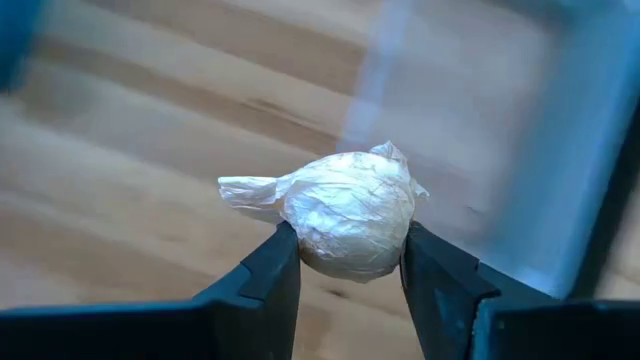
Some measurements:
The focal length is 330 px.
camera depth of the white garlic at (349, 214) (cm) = 9.2
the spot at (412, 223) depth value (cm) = 10.1
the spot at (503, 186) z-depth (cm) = 22.4
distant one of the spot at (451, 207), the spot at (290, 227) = spot at (451, 207)
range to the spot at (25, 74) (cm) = 20.7
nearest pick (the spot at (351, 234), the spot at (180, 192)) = spot at (351, 234)
